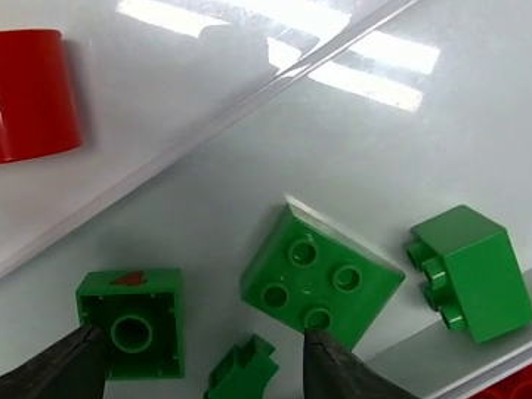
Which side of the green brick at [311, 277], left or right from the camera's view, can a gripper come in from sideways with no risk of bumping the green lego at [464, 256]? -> Left
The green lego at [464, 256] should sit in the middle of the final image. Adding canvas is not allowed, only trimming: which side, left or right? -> Left
